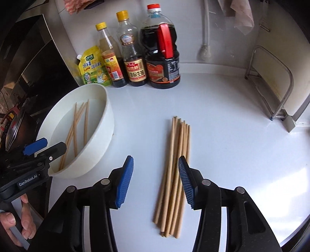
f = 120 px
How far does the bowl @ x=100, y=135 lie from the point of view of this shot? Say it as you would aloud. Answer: Twenty-one centimetres.
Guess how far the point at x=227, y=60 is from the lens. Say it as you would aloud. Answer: Thirty-two centimetres.
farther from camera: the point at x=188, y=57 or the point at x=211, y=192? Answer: The point at x=188, y=57.
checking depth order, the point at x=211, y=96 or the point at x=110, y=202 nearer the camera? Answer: The point at x=110, y=202.
